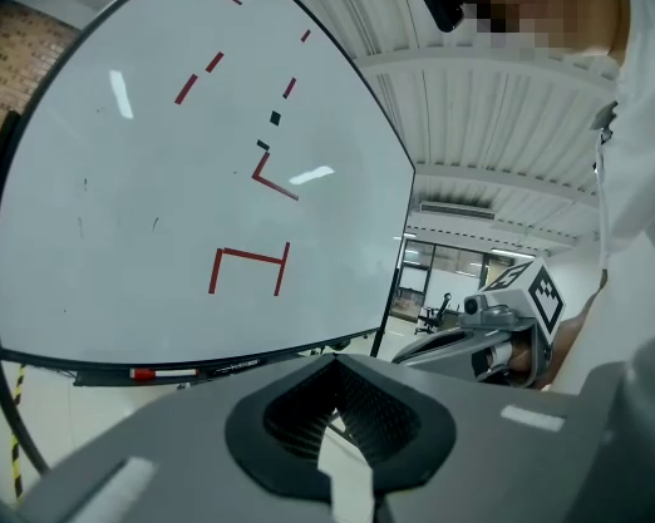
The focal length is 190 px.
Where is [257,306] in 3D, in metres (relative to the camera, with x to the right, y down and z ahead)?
(-0.147, 0.095, 0.380)

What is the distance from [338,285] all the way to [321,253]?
12.8 cm

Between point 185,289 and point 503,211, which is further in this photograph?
point 503,211

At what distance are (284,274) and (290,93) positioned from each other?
408 millimetres

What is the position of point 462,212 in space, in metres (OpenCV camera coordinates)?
(2.379, -0.879, 2.849)

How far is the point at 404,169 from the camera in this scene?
0.813 meters

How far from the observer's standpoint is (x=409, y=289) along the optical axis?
385.7 centimetres

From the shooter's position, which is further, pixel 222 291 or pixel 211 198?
pixel 222 291

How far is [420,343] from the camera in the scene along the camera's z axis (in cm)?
16.6

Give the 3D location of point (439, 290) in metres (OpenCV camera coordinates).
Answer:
(2.446, 0.631, 3.711)

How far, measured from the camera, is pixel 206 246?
28.8 centimetres

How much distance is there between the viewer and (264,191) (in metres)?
0.349

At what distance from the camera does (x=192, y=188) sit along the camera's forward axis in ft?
0.834

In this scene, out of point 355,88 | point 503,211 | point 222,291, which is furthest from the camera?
point 503,211

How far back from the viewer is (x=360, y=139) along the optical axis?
1.760 feet

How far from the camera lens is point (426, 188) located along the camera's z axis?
2.837 m

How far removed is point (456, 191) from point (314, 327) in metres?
3.208

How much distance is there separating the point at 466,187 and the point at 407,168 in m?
2.390

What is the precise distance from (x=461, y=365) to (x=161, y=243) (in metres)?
0.387

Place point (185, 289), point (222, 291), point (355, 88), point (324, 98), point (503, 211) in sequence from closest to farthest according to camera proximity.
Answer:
point (185, 289) < point (222, 291) < point (324, 98) < point (355, 88) < point (503, 211)

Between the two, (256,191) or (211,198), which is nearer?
(211,198)

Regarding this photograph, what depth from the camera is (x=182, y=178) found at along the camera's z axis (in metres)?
0.239

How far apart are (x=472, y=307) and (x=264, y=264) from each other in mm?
356
